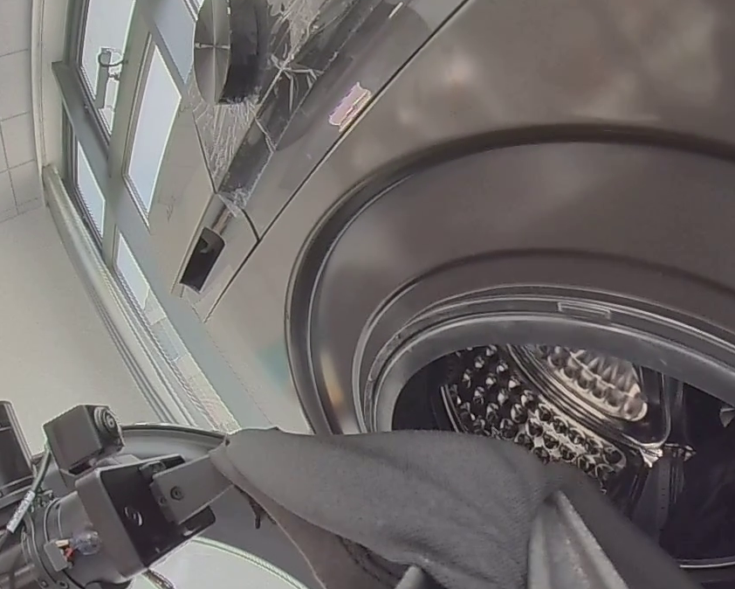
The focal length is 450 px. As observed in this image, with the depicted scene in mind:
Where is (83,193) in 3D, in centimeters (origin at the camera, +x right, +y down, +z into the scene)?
(-235.5, -74.5, 352.8)

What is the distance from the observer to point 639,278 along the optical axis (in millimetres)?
140

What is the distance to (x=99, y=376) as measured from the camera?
353.8 cm

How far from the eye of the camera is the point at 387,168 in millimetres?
188

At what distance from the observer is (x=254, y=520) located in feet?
1.19

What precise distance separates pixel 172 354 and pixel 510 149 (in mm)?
3757

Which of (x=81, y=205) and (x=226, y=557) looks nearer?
(x=226, y=557)

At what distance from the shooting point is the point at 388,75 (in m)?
0.16

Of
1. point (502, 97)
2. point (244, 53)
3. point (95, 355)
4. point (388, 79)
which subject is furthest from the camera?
point (95, 355)

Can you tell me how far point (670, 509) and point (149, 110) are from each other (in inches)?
93.30

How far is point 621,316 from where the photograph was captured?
0.15m

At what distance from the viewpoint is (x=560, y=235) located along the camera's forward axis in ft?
0.51

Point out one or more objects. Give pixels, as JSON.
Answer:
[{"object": "drum", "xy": [572, 412]}]

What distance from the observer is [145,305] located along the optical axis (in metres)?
3.52

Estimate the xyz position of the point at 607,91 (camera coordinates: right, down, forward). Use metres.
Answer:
(0.068, -0.060, 0.111)

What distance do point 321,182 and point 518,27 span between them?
12.4 cm

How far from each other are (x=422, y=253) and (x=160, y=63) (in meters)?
2.03

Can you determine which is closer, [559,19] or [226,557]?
[559,19]
